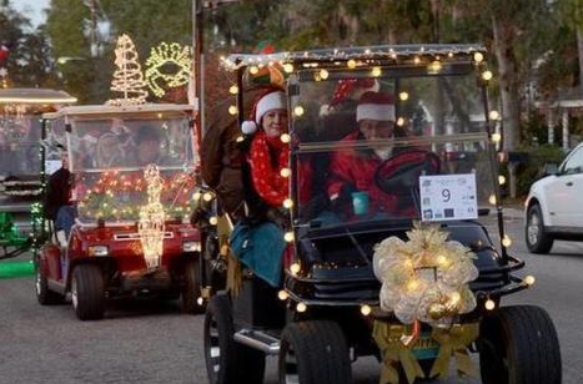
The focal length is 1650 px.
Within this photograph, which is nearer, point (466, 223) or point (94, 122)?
point (466, 223)

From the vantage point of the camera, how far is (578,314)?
16.3m

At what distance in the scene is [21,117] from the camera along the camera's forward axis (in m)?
26.4

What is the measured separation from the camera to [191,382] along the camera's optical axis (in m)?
12.5

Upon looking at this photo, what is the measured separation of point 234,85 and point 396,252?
2714 mm

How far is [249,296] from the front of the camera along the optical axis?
1110 centimetres

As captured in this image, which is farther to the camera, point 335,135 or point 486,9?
point 486,9

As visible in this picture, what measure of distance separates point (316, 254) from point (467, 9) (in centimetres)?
4053

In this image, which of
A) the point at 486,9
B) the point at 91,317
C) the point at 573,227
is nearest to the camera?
the point at 91,317

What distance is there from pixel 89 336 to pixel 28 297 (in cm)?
426

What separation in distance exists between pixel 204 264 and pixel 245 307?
1.51 m

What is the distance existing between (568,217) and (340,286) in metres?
14.9

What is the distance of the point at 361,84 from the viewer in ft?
34.7

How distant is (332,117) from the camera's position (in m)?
10.6

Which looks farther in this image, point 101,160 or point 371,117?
point 101,160

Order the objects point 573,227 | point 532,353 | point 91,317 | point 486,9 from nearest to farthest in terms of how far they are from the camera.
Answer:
1. point 532,353
2. point 91,317
3. point 573,227
4. point 486,9

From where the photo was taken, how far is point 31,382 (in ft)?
41.7

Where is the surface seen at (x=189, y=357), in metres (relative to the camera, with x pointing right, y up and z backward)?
(-0.86, -1.39, -13.95)

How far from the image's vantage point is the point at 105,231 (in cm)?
1719

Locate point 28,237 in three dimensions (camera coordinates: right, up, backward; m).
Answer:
(-3.68, -0.64, -23.34)

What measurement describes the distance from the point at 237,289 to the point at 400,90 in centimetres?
186

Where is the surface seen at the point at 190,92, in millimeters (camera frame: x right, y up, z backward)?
(-2389, 2350, -39335)

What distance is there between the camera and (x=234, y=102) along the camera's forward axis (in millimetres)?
11827
